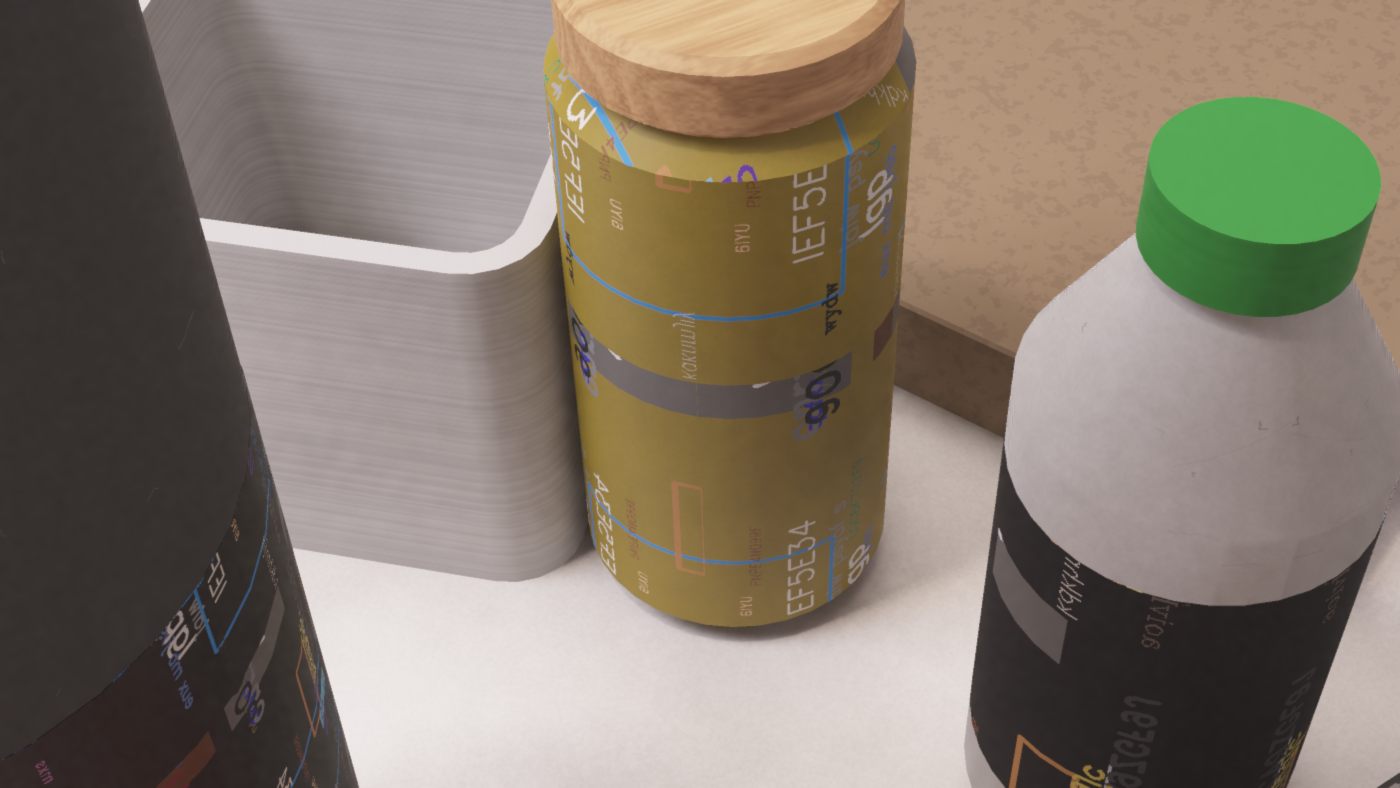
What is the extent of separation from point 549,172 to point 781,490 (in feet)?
0.230

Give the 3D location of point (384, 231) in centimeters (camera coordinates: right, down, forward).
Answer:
(-7.3, -3.8, 45.5)

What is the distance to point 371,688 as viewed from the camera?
376mm

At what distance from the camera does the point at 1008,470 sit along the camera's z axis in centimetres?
29.9

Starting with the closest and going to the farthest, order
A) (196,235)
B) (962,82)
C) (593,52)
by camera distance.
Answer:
(196,235) → (593,52) → (962,82)

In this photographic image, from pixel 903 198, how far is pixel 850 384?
1.36 inches

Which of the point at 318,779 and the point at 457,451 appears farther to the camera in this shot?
the point at 457,451

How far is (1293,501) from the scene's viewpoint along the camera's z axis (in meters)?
0.269

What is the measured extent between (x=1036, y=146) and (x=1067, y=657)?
17.1 centimetres

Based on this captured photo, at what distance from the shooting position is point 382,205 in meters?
0.449

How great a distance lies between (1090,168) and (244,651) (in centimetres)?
27.4

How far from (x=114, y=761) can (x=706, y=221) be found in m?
0.137

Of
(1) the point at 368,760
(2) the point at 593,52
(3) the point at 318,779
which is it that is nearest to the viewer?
(3) the point at 318,779

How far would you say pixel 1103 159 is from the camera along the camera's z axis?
43.9 centimetres

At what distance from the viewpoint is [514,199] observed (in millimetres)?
439

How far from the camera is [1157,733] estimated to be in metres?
0.305

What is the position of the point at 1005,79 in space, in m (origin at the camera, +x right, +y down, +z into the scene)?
(0.072, -0.074, 0.459)

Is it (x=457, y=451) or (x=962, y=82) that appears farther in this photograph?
(x=962, y=82)

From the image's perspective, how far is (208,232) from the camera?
1.116 ft

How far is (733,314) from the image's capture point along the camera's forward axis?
31.6 cm

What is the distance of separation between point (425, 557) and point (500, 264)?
0.084 meters

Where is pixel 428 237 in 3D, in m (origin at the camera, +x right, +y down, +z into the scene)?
(-0.063, -0.036, 0.454)

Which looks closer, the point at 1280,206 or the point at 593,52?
the point at 1280,206
